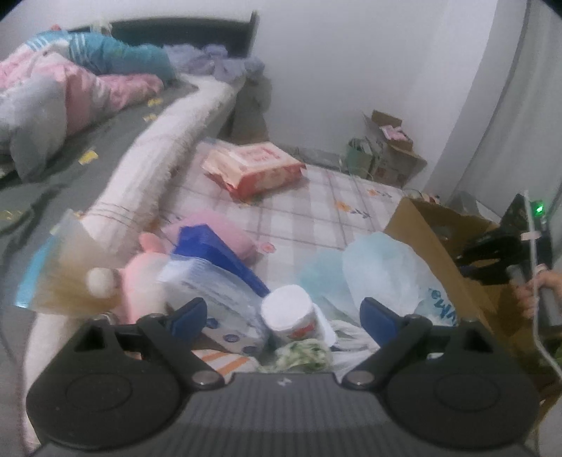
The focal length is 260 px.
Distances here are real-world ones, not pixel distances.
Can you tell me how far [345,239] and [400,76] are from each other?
182.9cm

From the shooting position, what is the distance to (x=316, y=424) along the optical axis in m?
0.044

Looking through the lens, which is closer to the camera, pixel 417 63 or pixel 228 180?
pixel 228 180

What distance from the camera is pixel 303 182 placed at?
568 mm

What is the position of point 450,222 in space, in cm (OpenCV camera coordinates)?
(31.2, -3.4, 42.5)

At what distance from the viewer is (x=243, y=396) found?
5.3 centimetres

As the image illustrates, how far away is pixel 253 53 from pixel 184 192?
1.609 m

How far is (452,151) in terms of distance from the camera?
1.374 metres

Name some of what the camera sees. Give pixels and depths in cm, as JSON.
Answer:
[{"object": "floor mat", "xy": [316, 218], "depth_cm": 47.4}, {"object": "red wipes pack", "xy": [253, 169], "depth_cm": 45.0}, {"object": "tissue pack", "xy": [211, 285], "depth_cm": 19.8}, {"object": "white roll", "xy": [286, 309], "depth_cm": 22.7}, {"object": "pale plastic bag", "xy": [383, 271], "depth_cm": 24.6}, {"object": "pink plush", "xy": [144, 278], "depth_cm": 20.6}]

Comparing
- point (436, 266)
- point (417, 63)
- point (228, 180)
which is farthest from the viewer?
point (417, 63)

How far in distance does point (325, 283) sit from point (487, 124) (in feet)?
5.840

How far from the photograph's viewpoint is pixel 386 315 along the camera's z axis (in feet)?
0.370

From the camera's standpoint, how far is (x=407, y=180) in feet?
5.660

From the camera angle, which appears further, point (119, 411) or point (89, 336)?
point (89, 336)

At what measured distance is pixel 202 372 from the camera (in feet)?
0.200

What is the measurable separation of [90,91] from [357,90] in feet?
5.735

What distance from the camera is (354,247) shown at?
0.970 ft

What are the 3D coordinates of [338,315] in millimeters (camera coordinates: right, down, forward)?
(51, 73, 245)
